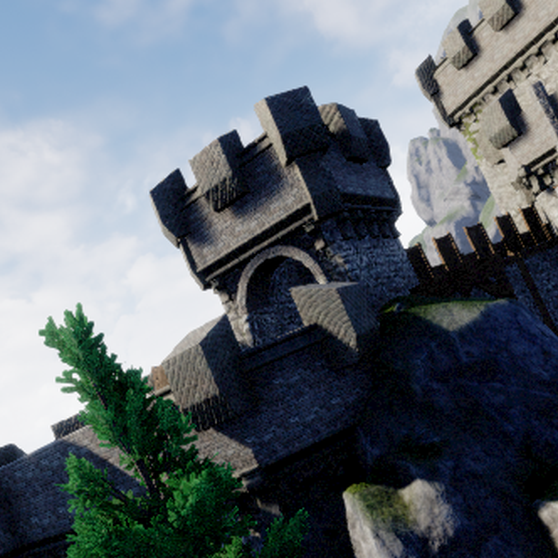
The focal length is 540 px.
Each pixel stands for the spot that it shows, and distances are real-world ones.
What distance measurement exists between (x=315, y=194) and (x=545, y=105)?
44.0 ft

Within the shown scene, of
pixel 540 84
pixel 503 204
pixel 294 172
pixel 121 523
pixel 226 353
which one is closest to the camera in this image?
pixel 121 523

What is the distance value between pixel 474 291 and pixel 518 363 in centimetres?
925

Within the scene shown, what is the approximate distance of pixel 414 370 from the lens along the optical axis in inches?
501

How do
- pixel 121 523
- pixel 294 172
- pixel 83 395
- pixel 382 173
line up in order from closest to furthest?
pixel 121 523 < pixel 83 395 < pixel 294 172 < pixel 382 173

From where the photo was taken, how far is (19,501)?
17.3 m

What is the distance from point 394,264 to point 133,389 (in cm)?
1212

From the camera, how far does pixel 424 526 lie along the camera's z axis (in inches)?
405

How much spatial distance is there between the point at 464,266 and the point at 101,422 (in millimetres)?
13333

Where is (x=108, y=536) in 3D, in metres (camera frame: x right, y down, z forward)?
(-2.01, 3.08, 6.39)

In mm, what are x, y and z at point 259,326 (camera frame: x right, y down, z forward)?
(-577, 1595, 17425)

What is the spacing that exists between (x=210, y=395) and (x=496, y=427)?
6.38m

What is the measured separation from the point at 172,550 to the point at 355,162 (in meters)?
13.7

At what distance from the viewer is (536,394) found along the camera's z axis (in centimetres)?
1244

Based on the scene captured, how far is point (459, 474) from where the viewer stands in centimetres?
1080

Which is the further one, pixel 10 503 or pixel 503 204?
pixel 503 204

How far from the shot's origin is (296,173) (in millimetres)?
15597

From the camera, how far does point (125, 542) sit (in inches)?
257

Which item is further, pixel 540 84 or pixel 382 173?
pixel 540 84

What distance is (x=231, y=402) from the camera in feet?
38.1

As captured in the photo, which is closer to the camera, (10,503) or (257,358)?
(257,358)

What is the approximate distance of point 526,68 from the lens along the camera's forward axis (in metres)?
27.3

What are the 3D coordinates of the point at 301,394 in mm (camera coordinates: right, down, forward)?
(566, 2732, 12520)
